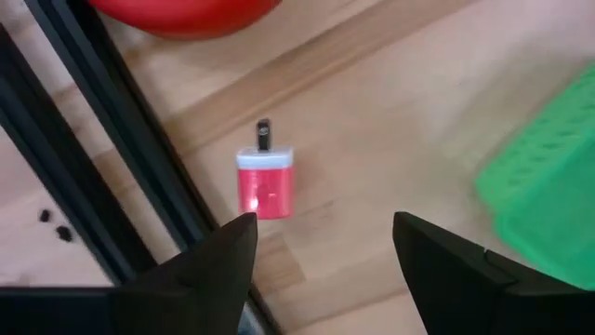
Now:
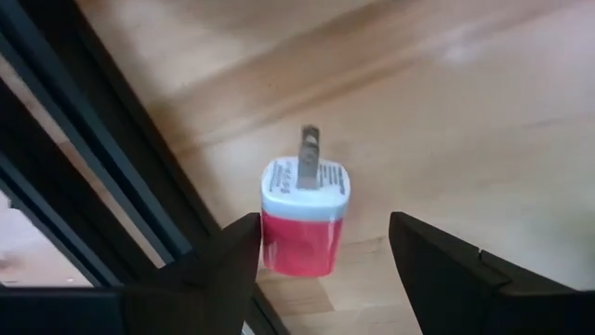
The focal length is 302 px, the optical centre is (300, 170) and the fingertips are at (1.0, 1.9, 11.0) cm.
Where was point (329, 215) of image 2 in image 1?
[282, 164]
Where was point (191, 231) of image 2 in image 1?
[198, 217]
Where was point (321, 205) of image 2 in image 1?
[275, 157]
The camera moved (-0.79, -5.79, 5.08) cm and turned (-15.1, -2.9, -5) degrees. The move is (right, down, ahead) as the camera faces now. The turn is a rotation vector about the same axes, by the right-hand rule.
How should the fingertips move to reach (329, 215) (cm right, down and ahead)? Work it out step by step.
Match in image 1: (282, 164)
Lens distortion: small
Corrected for the turn = (282, 164) rotated by (15.1, 2.9, 5) degrees = (301, 81)
Shift in y = 81 − 215 = -134 px
Pixels from centre = 81 − 170 = -89 px
Depth = (focal length × move down − pixels from centre × move ahead) / shift = (302 × (-5.79) − (-89) × 5.08) / (-134) = (-1748.58 − (-452.12)) / (-134) = -1296.46 / (-134) = 9.7 cm
Right of the camera = (x − centre x) × depth / focal length = (329 − 300) × 9.7 / 302 = 0.9 cm
Down from the camera = (y − centre y) × depth / focal length = (215 − 170) × 9.7 / 302 = 1.4 cm
From the fingertips = (right, down, depth) − fingertips = (0.9, 1.4, 9.7) − (1.0, 1.9, 11.0) = (-0.1, -0.5, -1.3) cm
Would closing now pinch that exact spot? yes
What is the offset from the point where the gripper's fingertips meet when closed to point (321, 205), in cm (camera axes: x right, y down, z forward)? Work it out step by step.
Match in image 1: (275, 157)
Lens distortion: small
Corrected for the turn = (275, 157) rotated by (15.1, 2.9, 5) degrees = (294, 73)
Shift in y = 73 − 205 = -132 px
Pixels from centre = 73 − 170 = -97 px
Depth = (focal length × move down − pixels from centre × move ahead) / shift = (302 × (-5.79) − (-97) × 5.08) / (-132) = (-1748.58 − (-492.76)) / (-132) = -1255.82 / (-132) = 9.5 cm
Right of the camera = (x − centre x) × depth / focal length = (321 − 300) × 9.5 / 302 = 0.7 cm
Down from the camera = (y − centre y) × depth / focal length = (205 − 170) × 9.5 / 302 = 1.1 cm
From the fingertips = (right, down, depth) − fingertips = (0.7, 1.1, 9.5) − (1.0, 1.9, 11.0) = (-0.3, -0.8, -1.5) cm
Would closing now pinch that exact spot? maybe
